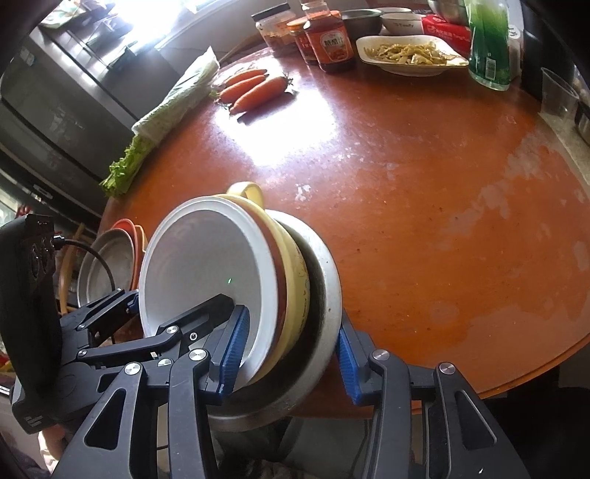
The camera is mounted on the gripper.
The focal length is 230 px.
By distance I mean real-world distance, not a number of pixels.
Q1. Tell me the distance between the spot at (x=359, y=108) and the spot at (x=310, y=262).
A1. around 0.213 metres

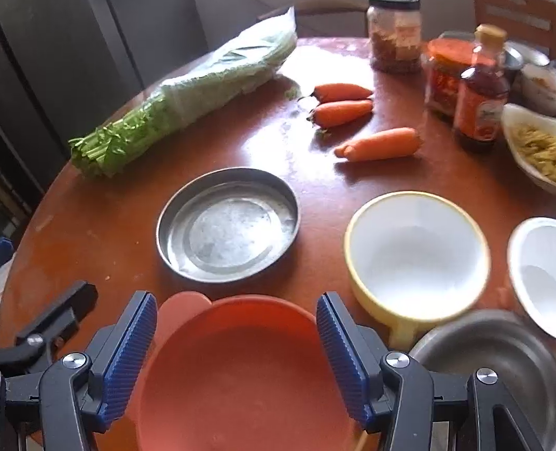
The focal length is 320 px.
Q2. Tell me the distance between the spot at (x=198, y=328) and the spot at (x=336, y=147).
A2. around 0.242 metres

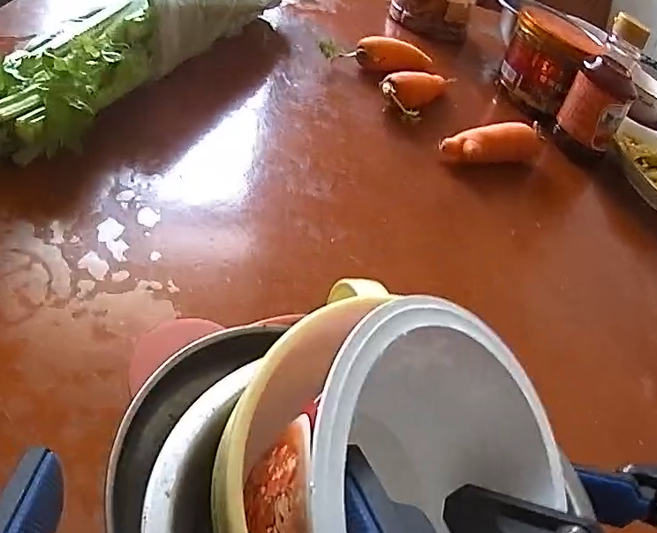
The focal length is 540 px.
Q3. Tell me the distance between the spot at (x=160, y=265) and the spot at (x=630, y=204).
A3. around 0.445 metres

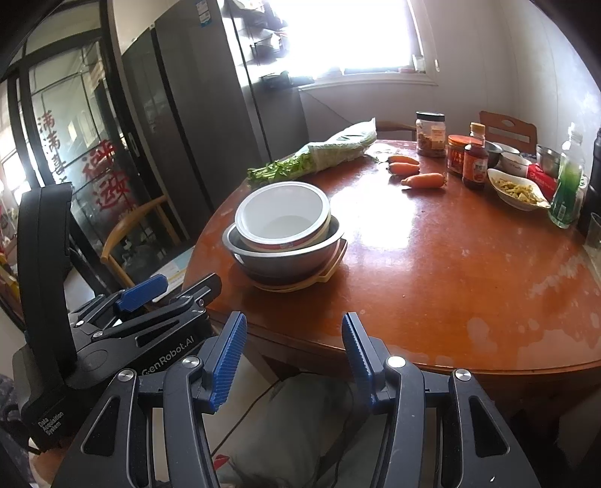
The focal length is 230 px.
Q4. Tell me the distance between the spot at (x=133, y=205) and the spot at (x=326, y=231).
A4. around 1.671 metres

